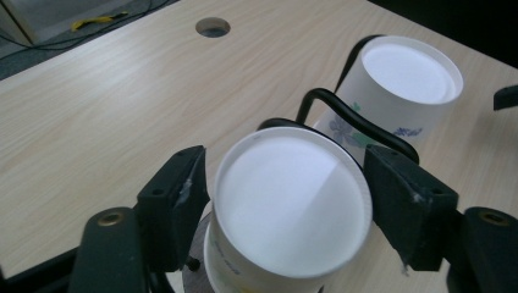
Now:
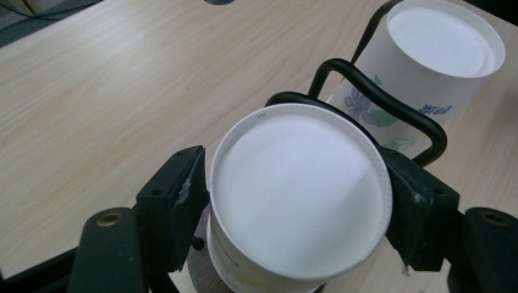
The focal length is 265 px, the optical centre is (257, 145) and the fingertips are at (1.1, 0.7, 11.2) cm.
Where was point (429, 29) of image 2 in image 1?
[399, 63]
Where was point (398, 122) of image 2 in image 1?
[377, 144]
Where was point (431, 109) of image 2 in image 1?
[405, 131]
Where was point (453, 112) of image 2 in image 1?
[424, 134]
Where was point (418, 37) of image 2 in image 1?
[389, 69]
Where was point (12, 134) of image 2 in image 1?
[12, 161]
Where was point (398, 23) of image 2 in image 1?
[372, 57]
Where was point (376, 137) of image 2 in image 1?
[357, 158]
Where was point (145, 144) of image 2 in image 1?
[143, 168]
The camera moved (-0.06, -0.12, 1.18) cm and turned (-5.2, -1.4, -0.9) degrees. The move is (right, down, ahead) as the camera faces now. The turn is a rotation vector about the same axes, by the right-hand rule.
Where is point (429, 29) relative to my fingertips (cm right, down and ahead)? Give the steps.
Same point in image 1: (399, 63)
Lens distortion: small
Corrected for the turn = (399, 63) rotated by (5.2, 1.4, 0.9) degrees = (414, 37)
Disparity in x = 414 - 429 = -15 px
Pixels from centre = 414 - 257 = 157 px
Depth = (focal length × move right - pixels from centre × move ahead) / disparity = (265 × (-0.06) - 157 × 1.18) / (-15) = (-15.9 - 185.26) / (-15) = -201.16 / (-15) = 13.4 cm
Right of the camera = (x - centre x) × depth / focal length = (429 - 257) × 13.4 / 265 = 8.7 cm
Down from the camera = (y - centre y) × depth / focal length = (29 - 145) × 13.4 / 265 = -5.9 cm
Offset = (right, down, depth) - fingertips = (8.7, -5.9, 13.4) - (1.1, 0.7, 11.2) = (7.6, -6.6, 2.2) cm
Would closing now pinch that exact spot? no
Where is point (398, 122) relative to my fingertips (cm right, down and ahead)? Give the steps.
Same point in image 1: (377, 144)
Lens distortion: small, but the parallax is too slight for a reliable depth
Depth by eye ≈ 13.4 cm
Right of the camera = (x - centre x) × depth / focal length = (398 - 257) × 13.4 / 265 = 7.1 cm
Down from the camera = (y - centre y) × depth / focal length = (122 - 145) × 13.4 / 265 = -1.2 cm
Offset = (right, down, depth) - fingertips = (7.1, -1.2, 13.4) - (1.1, 0.7, 11.2) = (6.0, -1.9, 2.2) cm
Would closing now pinch that exact spot? no
